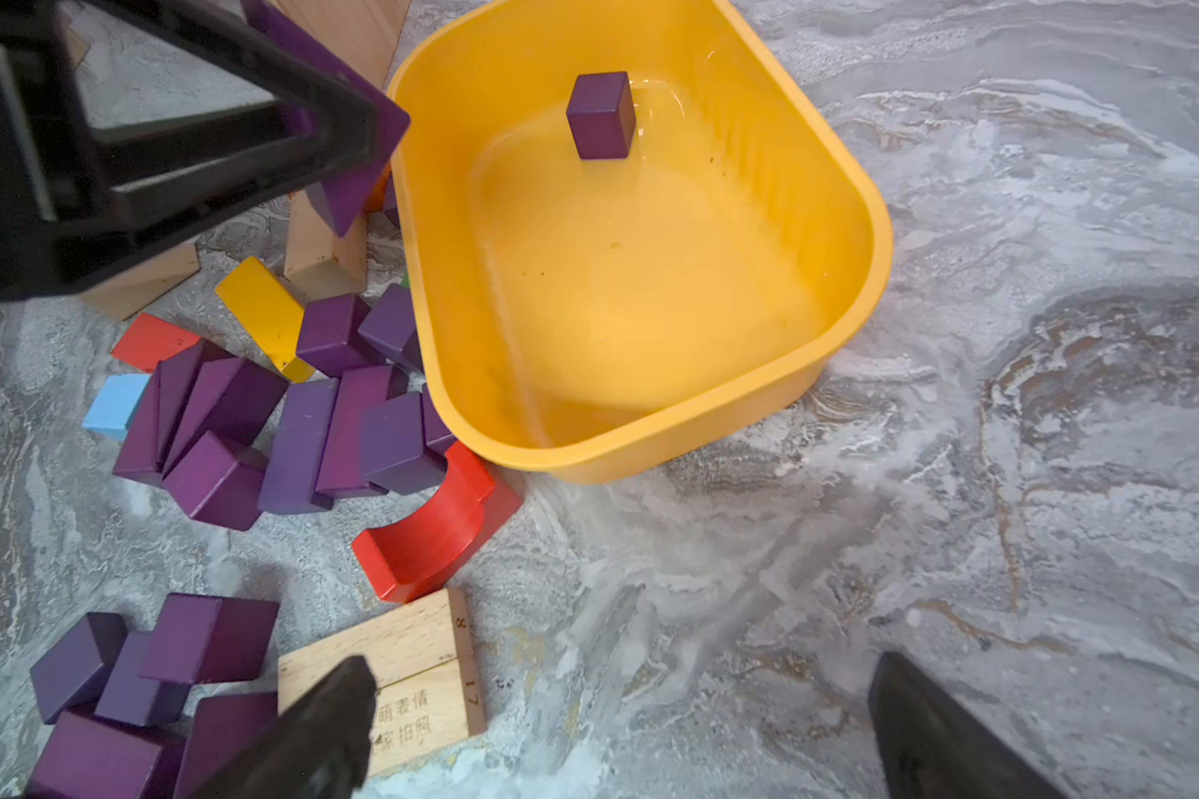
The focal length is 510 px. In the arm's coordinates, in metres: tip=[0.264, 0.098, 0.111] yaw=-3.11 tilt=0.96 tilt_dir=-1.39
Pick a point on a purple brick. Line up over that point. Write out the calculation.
Purple brick: pixel (70, 671)
Going straight down, the gripper lands at: (674, 681)
Error right in the image ≈ -0.263 m
Error up in the image ≈ 0.001 m
Image right, in the arm's axes = (cos(yaw), sin(yaw)) = (cos(-3.11), sin(-3.11)) = (-1.000, -0.032)
Image up, in the arm's axes = (-sin(yaw), cos(yaw)) = (0.032, -1.000)
Move = error right × image right + error up × image up = -0.263 × (-1.000, -0.032) + 0.001 × (0.032, -1.000) = (0.263, 0.007) m
Goal = tip + move = (0.264, 0.098) + (0.263, 0.007) = (0.527, 0.105) m
Length of the move = √(0.263² + 0.007²) = 0.263 m
Lined up before the move (within 0.02 m)? 0.263 ≥ 0.02, so no
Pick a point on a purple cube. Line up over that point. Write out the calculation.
Purple cube: pixel (600, 103)
Going straight down, the gripper lands at: (674, 681)
Error right in the image ≈ -0.022 m
Error up in the image ≈ 0.251 m
Image right, in the arm's axes = (cos(yaw), sin(yaw)) = (cos(-3.11), sin(-3.11)) = (-1.000, -0.032)
Image up, in the arm's axes = (-sin(yaw), cos(yaw)) = (0.032, -1.000)
Move = error right × image right + error up × image up = -0.022 × (-1.000, -0.032) + 0.251 × (0.032, -1.000) = (0.030, -0.250) m
Goal = tip + move = (0.264, 0.098) + (0.030, -0.250) = (0.294, -0.152) m
Length of the move = √(0.030² + (-0.250)²) = 0.252 m
Lined up before the move (within 0.02 m)? 0.252 ≥ 0.02, so no
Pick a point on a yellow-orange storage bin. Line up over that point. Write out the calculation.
Yellow-orange storage bin: pixel (640, 300)
Going straight down, the gripper lands at: (674, 681)
Error right in the image ≈ -0.008 m
Error up in the image ≈ 0.153 m
Image right, in the arm's axes = (cos(yaw), sin(yaw)) = (cos(-3.11), sin(-3.11)) = (-1.000, -0.032)
Image up, in the arm's axes = (-sin(yaw), cos(yaw)) = (0.032, -1.000)
Move = error right × image right + error up × image up = -0.008 × (-1.000, -0.032) + 0.153 × (0.032, -1.000) = (0.013, -0.153) m
Goal = tip + move = (0.264, 0.098) + (0.013, -0.153) = (0.277, -0.055) m
Length of the move = √(0.013² + (-0.153)²) = 0.154 m
Lined up before the move (within 0.02 m)? 0.154 ≥ 0.02, so no
